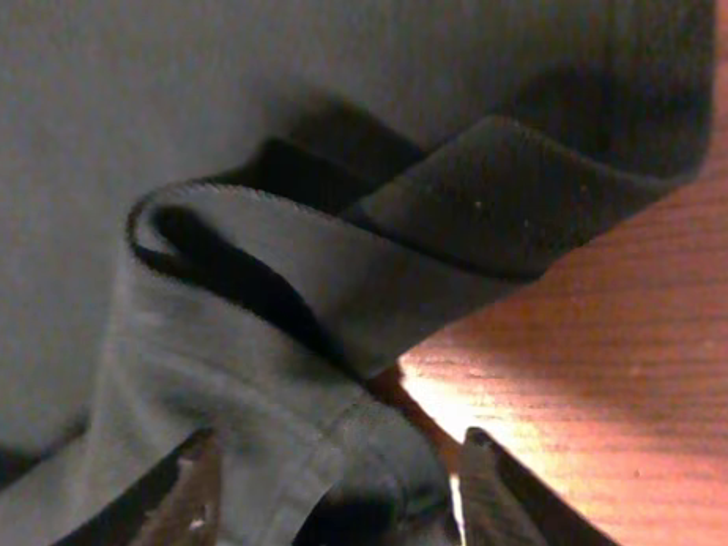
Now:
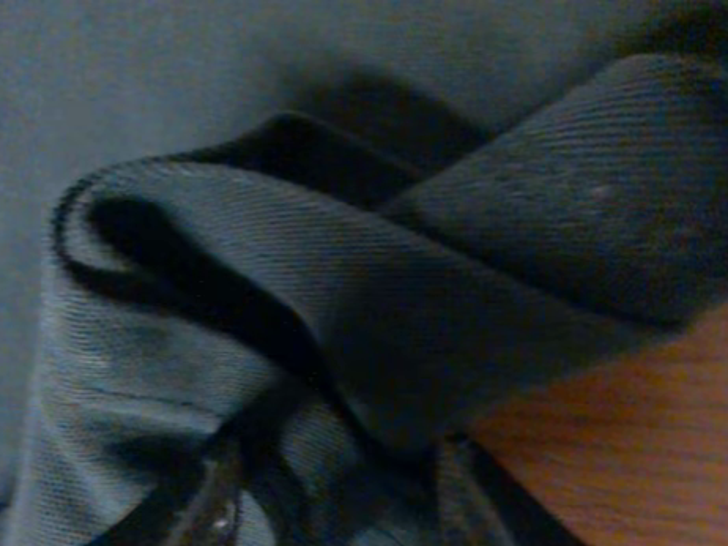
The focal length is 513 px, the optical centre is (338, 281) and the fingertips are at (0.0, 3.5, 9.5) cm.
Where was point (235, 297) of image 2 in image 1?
[248, 274]
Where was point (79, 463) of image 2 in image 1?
[137, 404]
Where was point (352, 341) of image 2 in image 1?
[327, 302]
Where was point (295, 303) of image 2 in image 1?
[288, 277]
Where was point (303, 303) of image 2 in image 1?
[293, 277]
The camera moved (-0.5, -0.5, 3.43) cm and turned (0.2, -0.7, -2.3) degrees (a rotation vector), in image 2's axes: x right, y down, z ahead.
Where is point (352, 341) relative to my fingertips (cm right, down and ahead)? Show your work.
In image 1: (327, 302)
Lens distortion: small
With the camera's turn undone = (327, 302) rotated by (-0.2, 0.7, 2.3) degrees = (332, 303)
Disparity in y = 303 - 341 = -38 px
Pixels from centre = 303 - 281 = 22 px
Depth = (focal length * move down - pixels from centre * move ahead) / disparity = (513 * (-0.5) - 22 * 3.43) / (-38) = (-256.5 - 75.46) / (-38) = -331.96 / (-38) = 8.7 cm
Right of the camera = (x - centre x) * depth / focal length = (352 - 338) * 8.7 / 513 = 0.2 cm
Down from the camera = (y - centre y) * depth / focal length = (341 - 281) * 8.7 / 513 = 1.0 cm
Offset = (right, down, depth) - fingertips = (0.2, 1.0, 8.7) - (0.0, 3.5, 9.5) = (0.2, -2.5, -0.8) cm
Is that point where the fingertips would close? no
